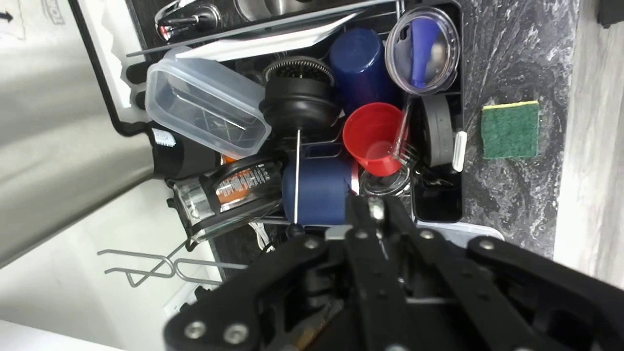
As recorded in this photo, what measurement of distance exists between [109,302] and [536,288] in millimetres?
577

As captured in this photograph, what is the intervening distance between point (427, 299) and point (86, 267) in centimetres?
53.0

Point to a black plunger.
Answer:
(299, 105)

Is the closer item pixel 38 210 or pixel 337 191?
pixel 38 210

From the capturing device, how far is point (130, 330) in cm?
56.5

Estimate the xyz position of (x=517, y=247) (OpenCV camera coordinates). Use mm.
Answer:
(69, 24, 120)

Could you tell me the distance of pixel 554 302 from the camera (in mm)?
102

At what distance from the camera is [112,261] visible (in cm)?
52.7

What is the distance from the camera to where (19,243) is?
0.27 m

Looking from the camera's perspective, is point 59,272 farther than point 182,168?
No

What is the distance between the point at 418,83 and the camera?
384mm

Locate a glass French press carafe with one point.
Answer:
(234,194)

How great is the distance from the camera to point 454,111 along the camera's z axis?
392 millimetres

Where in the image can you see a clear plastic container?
(209,107)

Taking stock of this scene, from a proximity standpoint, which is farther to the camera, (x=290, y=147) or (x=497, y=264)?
(x=290, y=147)

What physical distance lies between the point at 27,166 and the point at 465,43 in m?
0.53

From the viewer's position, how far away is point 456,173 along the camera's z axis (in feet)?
1.38

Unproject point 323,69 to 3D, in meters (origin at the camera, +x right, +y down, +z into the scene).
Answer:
(0.014, -0.131, 0.434)

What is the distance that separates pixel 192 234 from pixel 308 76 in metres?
0.27

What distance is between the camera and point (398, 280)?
96 mm

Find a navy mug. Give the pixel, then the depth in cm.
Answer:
(324, 189), 47.1 cm
